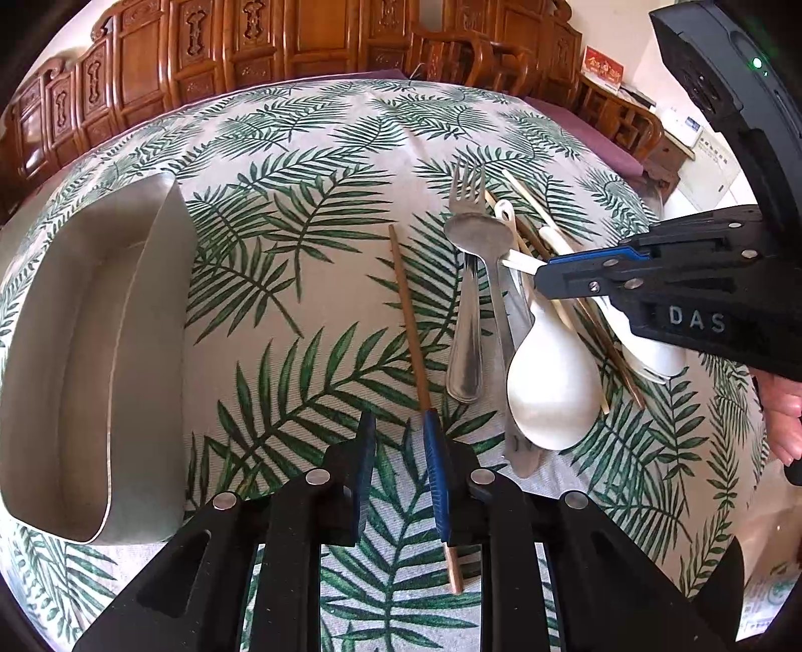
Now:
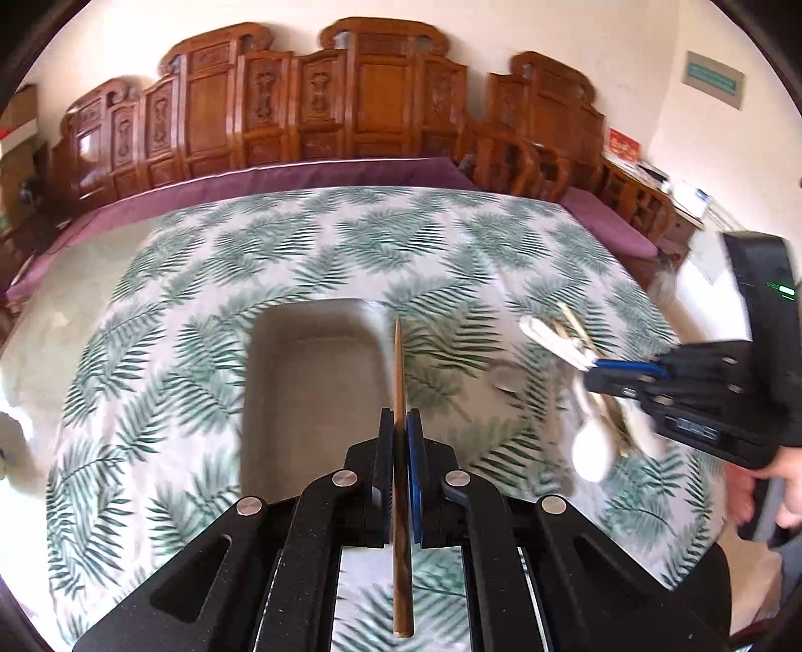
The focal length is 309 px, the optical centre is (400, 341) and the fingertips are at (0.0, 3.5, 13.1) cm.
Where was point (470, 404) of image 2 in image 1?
[304, 304]
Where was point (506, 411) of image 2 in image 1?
[376, 317]
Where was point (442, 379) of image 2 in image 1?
[271, 269]
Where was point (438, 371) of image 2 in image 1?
[269, 258]
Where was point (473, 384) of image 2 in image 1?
[323, 273]
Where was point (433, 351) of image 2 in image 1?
[271, 231]
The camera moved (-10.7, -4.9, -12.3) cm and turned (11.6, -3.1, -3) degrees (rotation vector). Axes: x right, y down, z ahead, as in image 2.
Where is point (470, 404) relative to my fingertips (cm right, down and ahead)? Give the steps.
Match in image 1: (304, 304)
Lens distortion: small
Corrected for the turn = (304, 304) rotated by (-11.6, 3.1, 3) degrees = (323, 362)
Shift in x = 323 - 470 = -147 px
Pixels from centre = 323 - 400 = -77 px
Depth = (focal length * move right - pixels from centre * move ahead) / shift = (309 * (-10.7) - (-77) * (-12.3)) / (-147) = (-3306.3 - 947.1) / (-147) = -4253.4 / (-147) = 28.9 cm
Right of the camera ≈ 6.8 cm
Down from the camera ≈ 6.1 cm
From the fingertips = (right, down, depth) - fingertips = (6.8, 6.1, 28.9) - (0.0, 3.5, 13.1) = (6.8, 2.6, 15.8) cm
Would closing now pinch that exact spot? no
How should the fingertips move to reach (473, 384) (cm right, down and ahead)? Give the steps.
Match in image 1: (323, 273)
Lens distortion: small
Corrected for the turn = (323, 273) rotated by (-11.6, 3.1, 3) degrees = (344, 334)
Shift in x = 344 - 473 = -129 px
Pixels from centre = 344 - 400 = -56 px
Depth = (focal length * move right - pixels from centre * move ahead) / shift = (309 * (-10.7) - (-56) * (-12.3)) / (-129) = (-3306.3 - 688.8) / (-129) = -3995.1 / (-129) = 31.0 cm
Right of the camera ≈ 7.6 cm
Down from the camera ≈ 4.5 cm
From the fingertips = (right, down, depth) - fingertips = (7.6, 4.5, 31.0) - (0.0, 3.5, 13.1) = (7.6, 1.0, 17.9) cm
Would closing now pinch that exact spot? no
